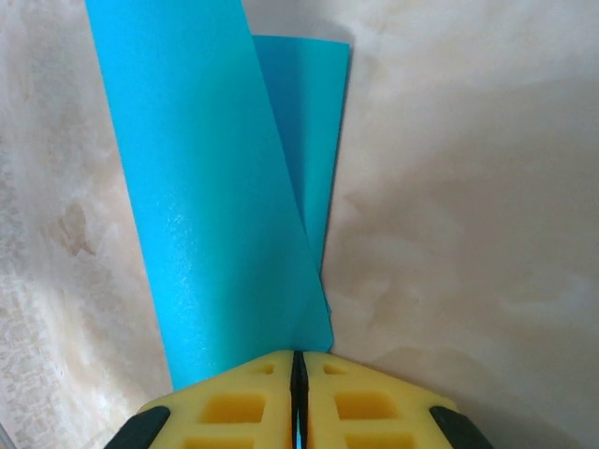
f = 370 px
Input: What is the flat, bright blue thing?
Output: It looks like a folded sheet of paper or thin card.
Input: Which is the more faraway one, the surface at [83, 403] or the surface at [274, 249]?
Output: surface at [83, 403]
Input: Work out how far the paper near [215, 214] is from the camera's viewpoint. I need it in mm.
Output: 75
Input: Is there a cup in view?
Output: No, there isn't one.
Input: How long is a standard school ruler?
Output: About 30 centimetres.
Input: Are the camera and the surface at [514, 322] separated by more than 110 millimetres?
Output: no
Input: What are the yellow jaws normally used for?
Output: They are used for gripping and picking up objects.
